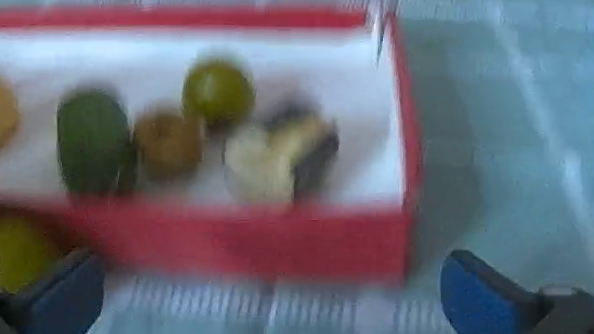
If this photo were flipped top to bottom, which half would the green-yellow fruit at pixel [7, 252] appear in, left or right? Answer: Left.
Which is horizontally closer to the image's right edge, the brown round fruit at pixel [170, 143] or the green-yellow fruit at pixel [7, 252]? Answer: The brown round fruit.
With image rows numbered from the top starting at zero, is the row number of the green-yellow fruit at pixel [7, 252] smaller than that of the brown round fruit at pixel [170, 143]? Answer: No.
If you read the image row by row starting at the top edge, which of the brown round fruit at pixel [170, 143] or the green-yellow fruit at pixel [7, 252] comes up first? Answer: The brown round fruit.
